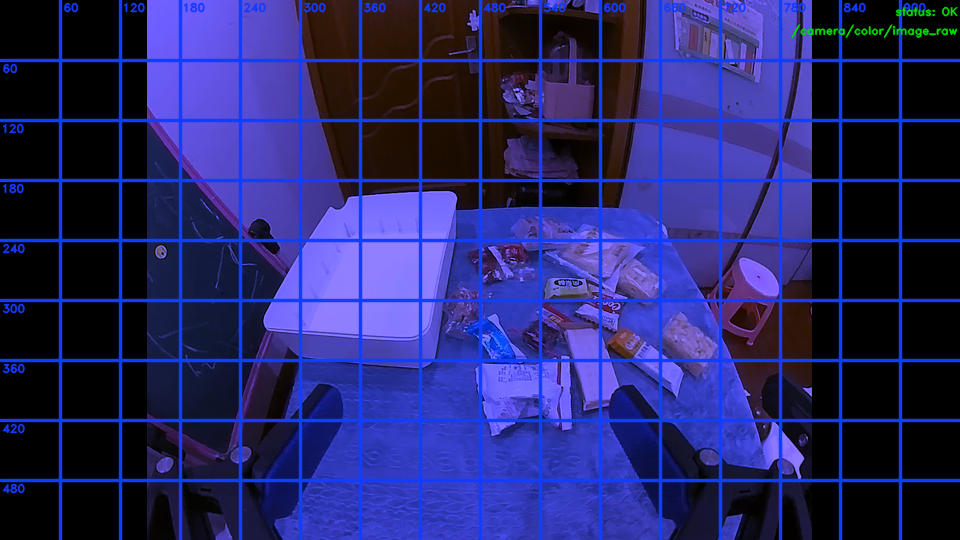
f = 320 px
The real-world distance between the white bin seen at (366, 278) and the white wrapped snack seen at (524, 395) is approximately 349 mm.
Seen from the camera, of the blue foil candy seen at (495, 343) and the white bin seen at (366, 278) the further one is the white bin.
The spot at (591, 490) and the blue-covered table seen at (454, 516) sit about 153 mm from each other.
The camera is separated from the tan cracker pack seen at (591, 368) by 368 mm.
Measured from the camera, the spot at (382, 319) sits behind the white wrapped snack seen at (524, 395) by 151 mm.
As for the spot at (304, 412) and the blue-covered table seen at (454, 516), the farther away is the blue-covered table seen at (454, 516).
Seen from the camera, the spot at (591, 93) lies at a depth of 918 mm.
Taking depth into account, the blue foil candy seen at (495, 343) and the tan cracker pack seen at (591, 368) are 128 mm apart.
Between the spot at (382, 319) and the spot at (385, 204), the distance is 233 mm.
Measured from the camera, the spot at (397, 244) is 593 mm away.
